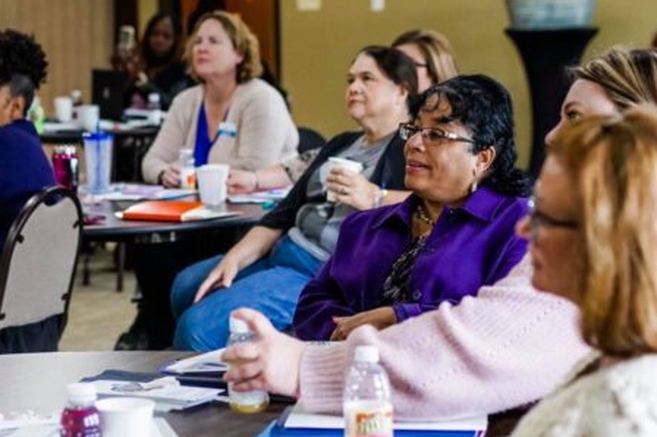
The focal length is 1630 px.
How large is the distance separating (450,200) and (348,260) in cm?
28

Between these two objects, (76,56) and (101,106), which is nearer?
(101,106)

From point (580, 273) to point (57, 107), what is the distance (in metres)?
7.06

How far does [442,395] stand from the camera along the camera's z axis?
2304 millimetres

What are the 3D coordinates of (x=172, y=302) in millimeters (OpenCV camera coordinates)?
(-475, 257, 4944)

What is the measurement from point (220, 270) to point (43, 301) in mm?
491

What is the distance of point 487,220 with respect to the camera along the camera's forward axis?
9.66 feet

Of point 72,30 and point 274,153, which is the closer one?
point 274,153

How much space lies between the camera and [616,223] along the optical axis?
63.1 inches

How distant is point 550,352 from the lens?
7.80 feet

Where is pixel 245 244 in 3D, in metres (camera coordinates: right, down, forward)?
(-0.23, 0.07, 4.47)

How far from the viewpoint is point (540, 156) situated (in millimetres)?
11869

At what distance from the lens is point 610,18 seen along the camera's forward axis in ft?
39.2

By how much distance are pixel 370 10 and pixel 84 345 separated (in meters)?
6.58

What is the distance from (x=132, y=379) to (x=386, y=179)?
1.88 meters

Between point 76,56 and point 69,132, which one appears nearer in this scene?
point 69,132

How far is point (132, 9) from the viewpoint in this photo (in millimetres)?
12998

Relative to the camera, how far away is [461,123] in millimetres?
3029

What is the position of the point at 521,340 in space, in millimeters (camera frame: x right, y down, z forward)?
(275, 176, 2367)

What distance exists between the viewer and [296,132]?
6.22 metres

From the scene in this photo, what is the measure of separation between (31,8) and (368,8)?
2543 millimetres

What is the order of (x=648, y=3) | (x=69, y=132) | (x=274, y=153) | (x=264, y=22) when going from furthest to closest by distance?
1. (x=264, y=22)
2. (x=648, y=3)
3. (x=69, y=132)
4. (x=274, y=153)

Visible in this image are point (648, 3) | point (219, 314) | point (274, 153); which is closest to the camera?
point (219, 314)
